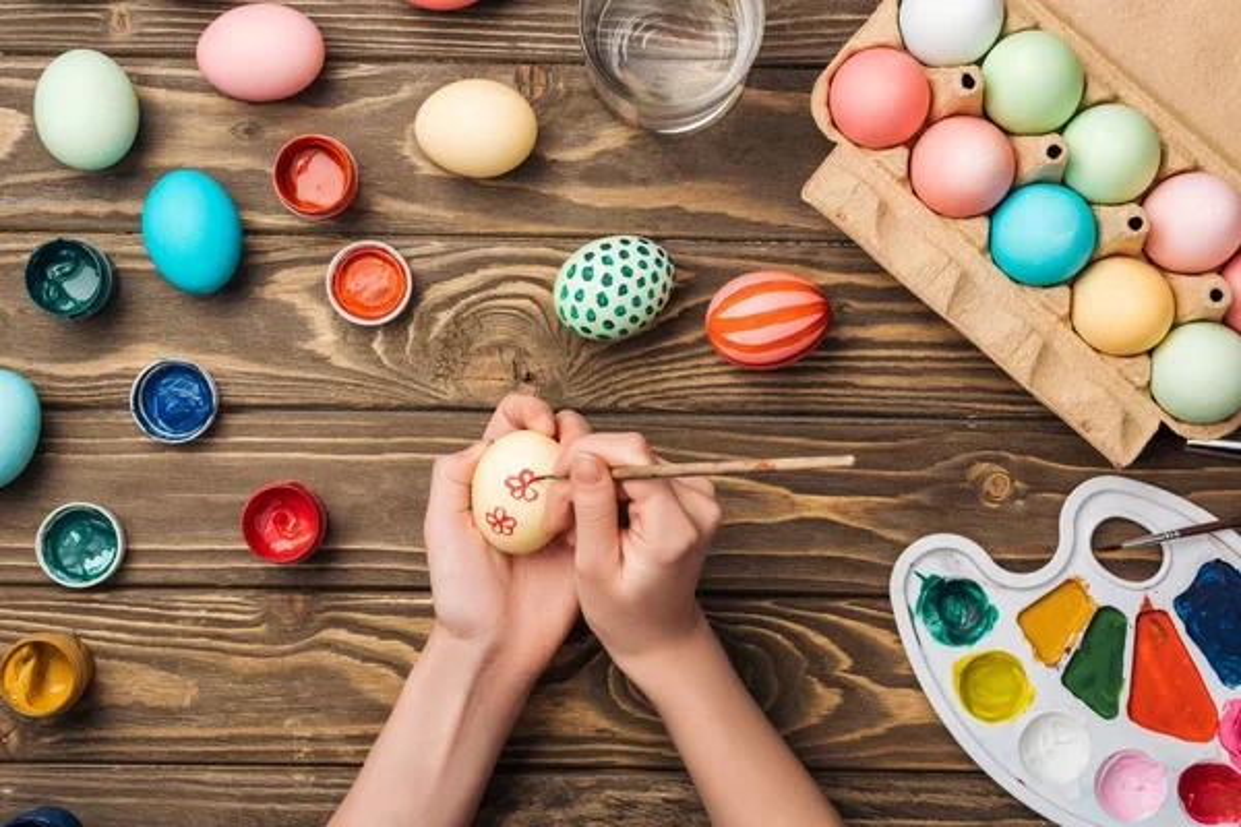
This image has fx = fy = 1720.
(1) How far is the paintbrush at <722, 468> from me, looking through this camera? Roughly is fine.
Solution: Measured from the camera, the paintbrush at <722, 468> is 68 cm away.
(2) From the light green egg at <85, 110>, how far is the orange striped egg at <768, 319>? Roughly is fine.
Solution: The straight-line distance between the light green egg at <85, 110> and the orange striped egg at <768, 319> is 33 cm.
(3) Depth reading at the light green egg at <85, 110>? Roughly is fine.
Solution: The depth of the light green egg at <85, 110> is 81 cm.
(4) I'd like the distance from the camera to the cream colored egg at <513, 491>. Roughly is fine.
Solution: The range from the camera to the cream colored egg at <513, 491> is 74 cm.
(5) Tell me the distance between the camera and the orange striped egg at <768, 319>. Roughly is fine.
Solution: The distance between the lens and the orange striped egg at <768, 319> is 80 cm.
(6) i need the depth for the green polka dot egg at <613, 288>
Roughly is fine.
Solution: The depth of the green polka dot egg at <613, 288> is 79 cm.
